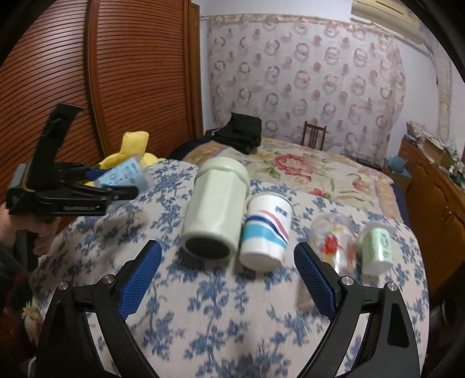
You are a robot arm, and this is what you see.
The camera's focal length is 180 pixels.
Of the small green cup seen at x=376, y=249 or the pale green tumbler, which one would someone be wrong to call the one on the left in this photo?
the small green cup
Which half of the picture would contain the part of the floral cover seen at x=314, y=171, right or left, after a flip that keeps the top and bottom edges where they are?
left
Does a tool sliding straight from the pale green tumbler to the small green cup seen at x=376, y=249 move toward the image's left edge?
no
